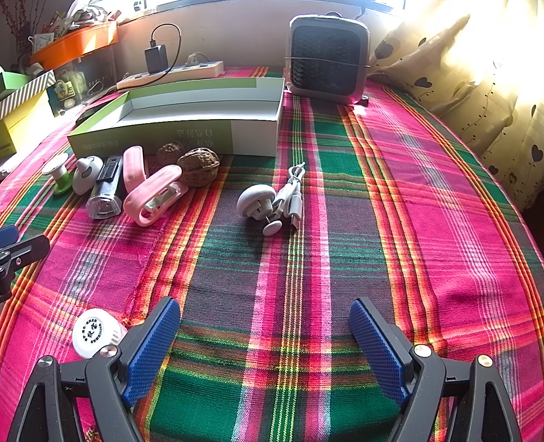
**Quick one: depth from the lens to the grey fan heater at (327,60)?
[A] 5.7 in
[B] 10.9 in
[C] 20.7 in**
B

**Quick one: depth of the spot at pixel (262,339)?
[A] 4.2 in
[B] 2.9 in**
A

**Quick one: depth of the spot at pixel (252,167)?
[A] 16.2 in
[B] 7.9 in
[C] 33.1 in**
B

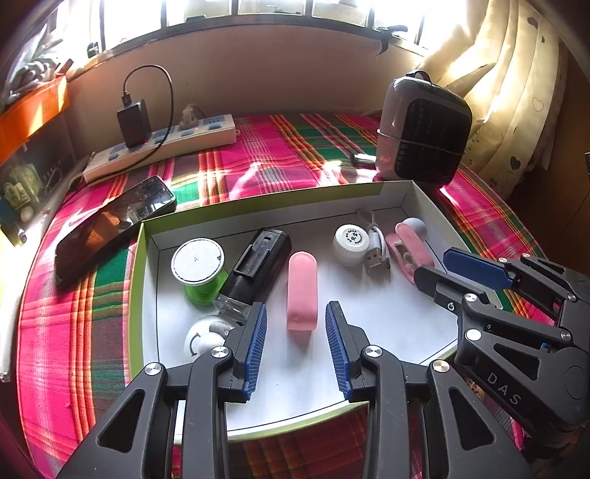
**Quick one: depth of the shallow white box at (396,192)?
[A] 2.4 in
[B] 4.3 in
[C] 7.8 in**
C

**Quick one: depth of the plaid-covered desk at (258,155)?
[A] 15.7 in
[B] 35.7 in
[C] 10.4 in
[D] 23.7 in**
C

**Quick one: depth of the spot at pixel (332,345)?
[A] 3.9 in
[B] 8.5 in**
A

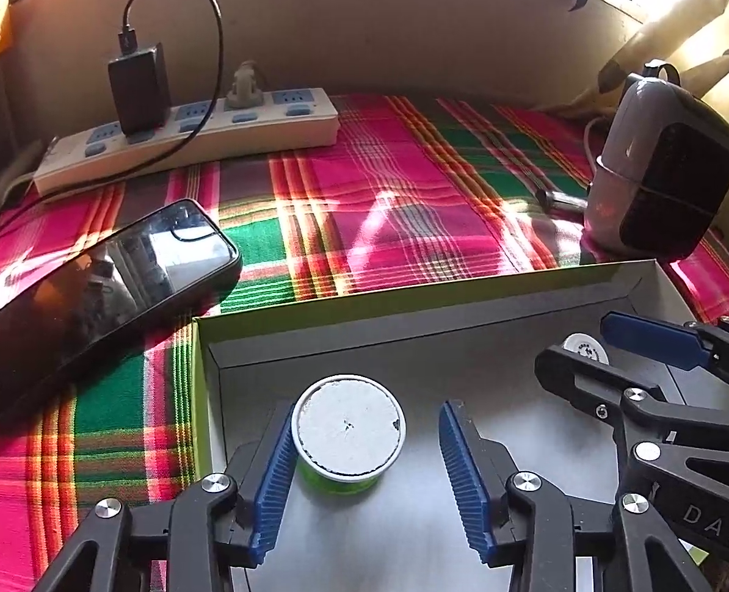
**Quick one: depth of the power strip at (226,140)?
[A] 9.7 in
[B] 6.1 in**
A

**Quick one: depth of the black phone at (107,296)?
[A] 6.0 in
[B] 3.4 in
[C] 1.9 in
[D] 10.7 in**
A

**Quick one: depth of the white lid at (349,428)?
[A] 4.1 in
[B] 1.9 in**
A

